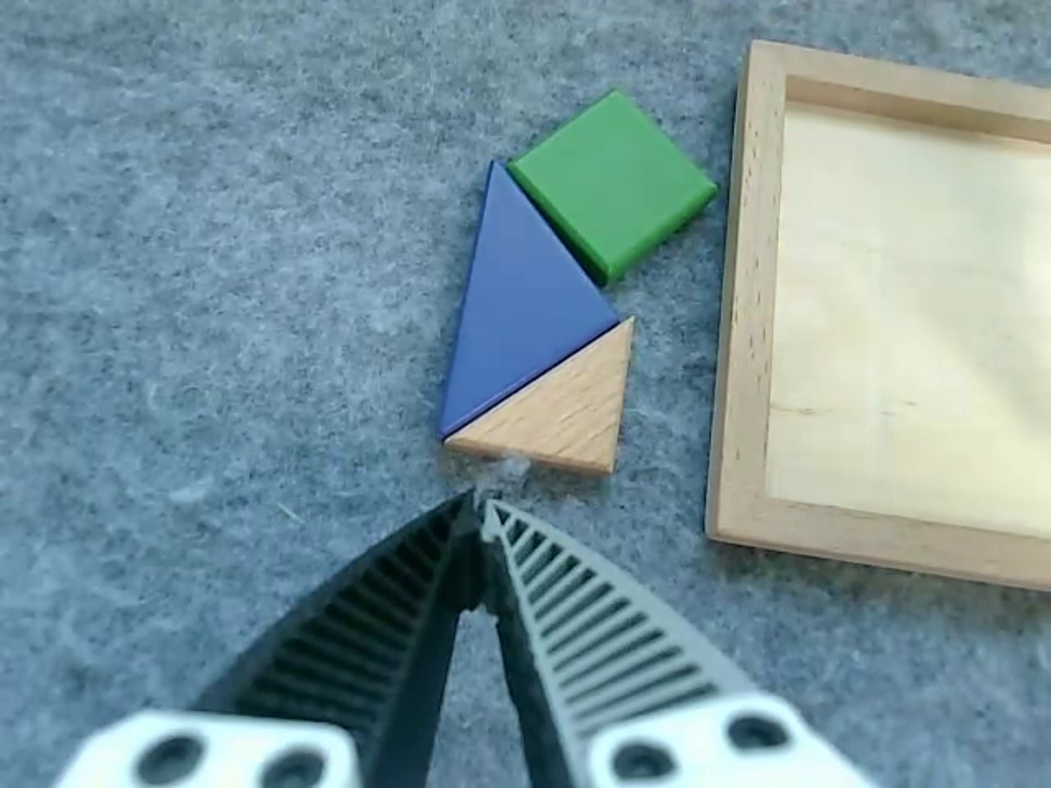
**I'd like to know the width of the green square.**
About 3 cm.

**The dark blue triangle at [523, 302] and the green square at [611, 183]: distance?**
About 3 cm.

